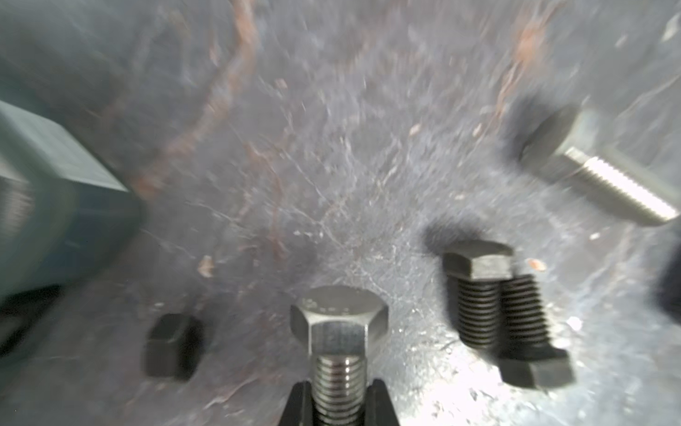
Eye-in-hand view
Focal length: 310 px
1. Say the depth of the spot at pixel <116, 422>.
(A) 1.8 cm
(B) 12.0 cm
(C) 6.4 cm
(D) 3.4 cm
B
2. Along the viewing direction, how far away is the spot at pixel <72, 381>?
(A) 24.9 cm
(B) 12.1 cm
B
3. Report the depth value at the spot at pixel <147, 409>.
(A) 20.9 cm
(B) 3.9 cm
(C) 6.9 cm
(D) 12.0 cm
D
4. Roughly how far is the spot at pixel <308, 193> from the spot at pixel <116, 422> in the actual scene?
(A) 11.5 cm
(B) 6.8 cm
A
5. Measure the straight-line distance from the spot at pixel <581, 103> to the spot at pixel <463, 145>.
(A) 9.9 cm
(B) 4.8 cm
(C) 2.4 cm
B
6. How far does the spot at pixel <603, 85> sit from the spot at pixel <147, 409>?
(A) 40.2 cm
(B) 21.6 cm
B
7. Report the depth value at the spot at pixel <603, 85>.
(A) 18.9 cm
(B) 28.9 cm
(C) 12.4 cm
C
